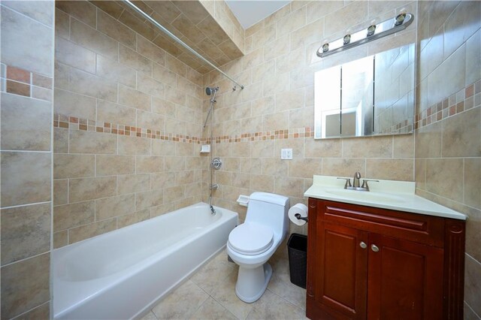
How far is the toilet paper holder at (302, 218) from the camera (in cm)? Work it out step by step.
Edge pixels: (294, 215), (308, 220)
Physical size ≈ 12.4 cm
Size in the image = √((308 − 294)² + (220 − 215)²) = 15 px
Focal length ≈ 150 px
Depth = focal length × physical size / size in the image = 150 × 12.4 / 15 = 124.0 cm
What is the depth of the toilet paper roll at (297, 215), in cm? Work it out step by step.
Edge pixels: (299, 203), (299, 226)
Physical size ≈ 19.3 cm
Size in the image = 226 − 203 = 23 px
Depth = focal length × physical size / size in the image = 150 × 19.3 / 23 = 125.9 cm
